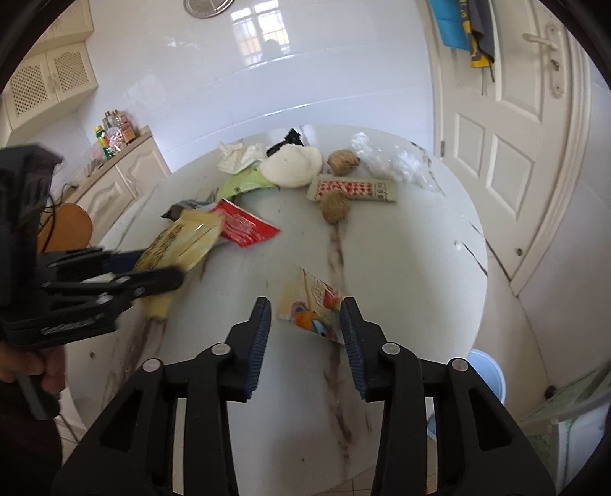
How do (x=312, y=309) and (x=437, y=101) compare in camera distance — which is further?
(x=437, y=101)

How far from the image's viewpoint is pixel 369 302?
0.450ft

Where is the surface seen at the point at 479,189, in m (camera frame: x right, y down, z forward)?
(0.866, -0.279, 0.899)

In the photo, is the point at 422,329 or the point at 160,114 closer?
the point at 422,329

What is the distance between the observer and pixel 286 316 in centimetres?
13.8

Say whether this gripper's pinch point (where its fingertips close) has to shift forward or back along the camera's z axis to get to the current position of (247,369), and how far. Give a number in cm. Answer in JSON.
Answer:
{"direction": "back", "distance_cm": 5.7}

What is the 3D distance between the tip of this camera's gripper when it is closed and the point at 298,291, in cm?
2.1

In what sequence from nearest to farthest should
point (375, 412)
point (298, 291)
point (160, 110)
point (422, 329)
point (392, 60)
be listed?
point (375, 412)
point (422, 329)
point (298, 291)
point (392, 60)
point (160, 110)

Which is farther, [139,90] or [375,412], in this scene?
[139,90]

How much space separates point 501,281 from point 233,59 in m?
1.694

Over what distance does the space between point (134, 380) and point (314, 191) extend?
20.7 centimetres

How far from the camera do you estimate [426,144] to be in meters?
1.262

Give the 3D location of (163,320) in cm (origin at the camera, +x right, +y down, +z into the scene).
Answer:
(-11.4, 6.0, 16.2)

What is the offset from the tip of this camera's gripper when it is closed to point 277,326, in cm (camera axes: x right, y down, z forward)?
(-1.7, 1.3, 1.1)

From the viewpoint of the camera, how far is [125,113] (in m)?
1.017

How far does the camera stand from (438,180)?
203 millimetres

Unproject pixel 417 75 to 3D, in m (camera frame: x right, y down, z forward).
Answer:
(0.646, -0.971, 0.958)

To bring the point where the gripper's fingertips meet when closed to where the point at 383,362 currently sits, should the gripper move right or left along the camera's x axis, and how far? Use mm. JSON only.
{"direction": "right", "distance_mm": 27}

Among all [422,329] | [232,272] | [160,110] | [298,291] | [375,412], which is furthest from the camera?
[160,110]

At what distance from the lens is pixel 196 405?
5.1 cm

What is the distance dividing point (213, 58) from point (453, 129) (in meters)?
1.346

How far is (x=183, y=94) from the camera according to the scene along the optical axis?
1019 mm

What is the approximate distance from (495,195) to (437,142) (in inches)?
23.74

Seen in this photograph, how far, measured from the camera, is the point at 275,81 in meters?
1.028

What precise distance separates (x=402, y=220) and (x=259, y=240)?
0.391 feet

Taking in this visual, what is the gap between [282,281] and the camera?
164mm

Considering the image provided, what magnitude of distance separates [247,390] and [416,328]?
0.097 meters
